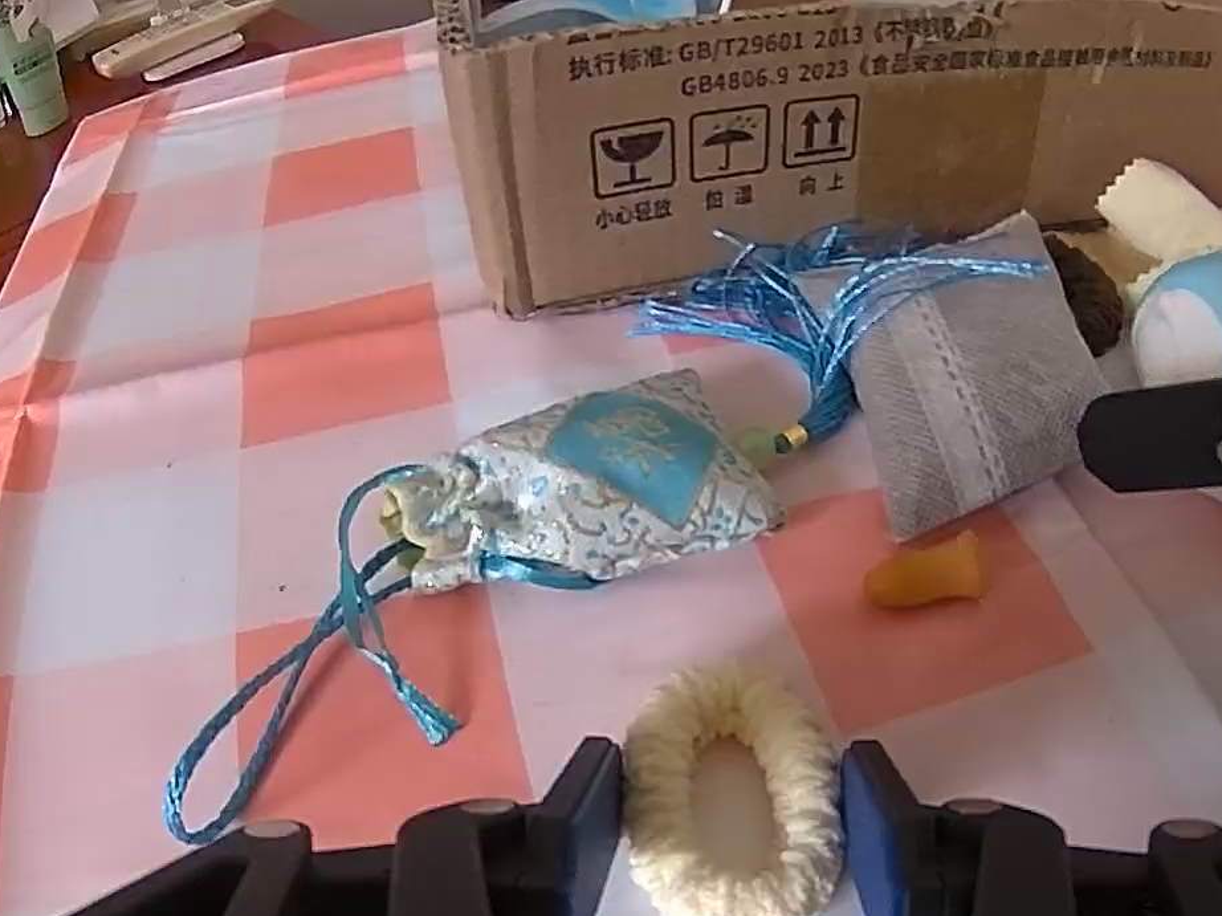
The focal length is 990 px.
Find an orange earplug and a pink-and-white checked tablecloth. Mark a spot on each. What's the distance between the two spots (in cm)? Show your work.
Orange earplug: at (932, 574), depth ≈ 18.8 cm
Pink-and-white checked tablecloth: at (216, 302), depth ≈ 25.7 cm
Offset in the image plane ≈ 20.4 cm
Depth offset = 25.7 - 18.8 = 6.9 cm
Total distance = √(offset in the image plane² + depth offset²) = √(20.4² + 6.9²) = 21.5 cm
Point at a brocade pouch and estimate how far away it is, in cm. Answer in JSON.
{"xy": [601, 475], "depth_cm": 18.4}
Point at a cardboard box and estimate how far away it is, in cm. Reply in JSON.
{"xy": [879, 130], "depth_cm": 23.6}
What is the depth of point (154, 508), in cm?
20.3
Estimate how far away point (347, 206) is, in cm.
29.5
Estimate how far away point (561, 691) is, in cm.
17.8
